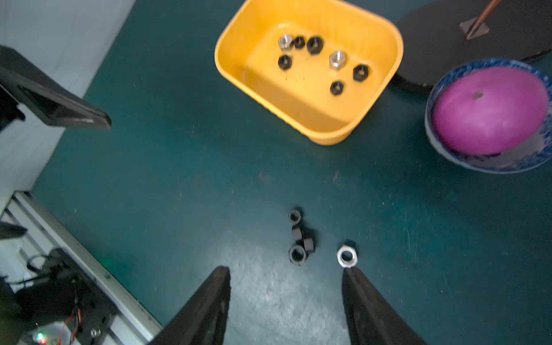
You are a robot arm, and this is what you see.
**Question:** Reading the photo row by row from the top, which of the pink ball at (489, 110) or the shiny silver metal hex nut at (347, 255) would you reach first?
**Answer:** the pink ball

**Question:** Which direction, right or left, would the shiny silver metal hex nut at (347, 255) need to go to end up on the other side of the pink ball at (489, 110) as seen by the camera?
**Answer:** right

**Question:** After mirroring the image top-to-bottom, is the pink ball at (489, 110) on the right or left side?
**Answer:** right

